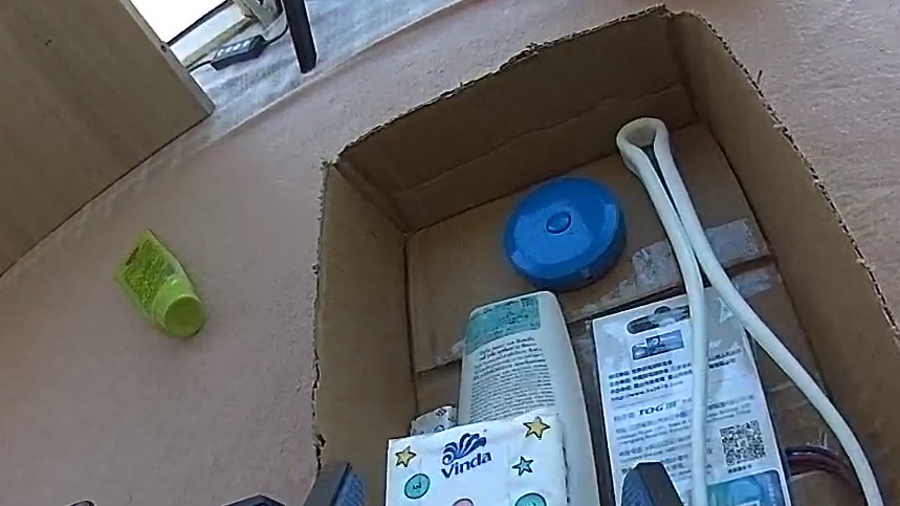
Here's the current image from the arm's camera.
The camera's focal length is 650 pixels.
> If the green tube seen at x=160, y=284 were nudged slightly leftward in the image, would it get farther sideways from the blue round lid?
1. yes
2. no
1.
> Does the white tube seen at x=520, y=360 fall short of being as far from the camera as the green tube seen at x=160, y=284?
1. yes
2. no
1.
> Seen from the camera, does reaching the blue round lid from its left put the hand between the green tube seen at x=160, y=284 and the blue round lid?
1. yes
2. no
1.
> Does reaching the white tube seen at x=520, y=360 with the camera take a longer move than reaching the green tube seen at x=160, y=284?
1. yes
2. no
2.
> Would someone who claims the cardboard box seen at x=834, y=256 lies left of the image centre be mistaken?
1. yes
2. no
1.
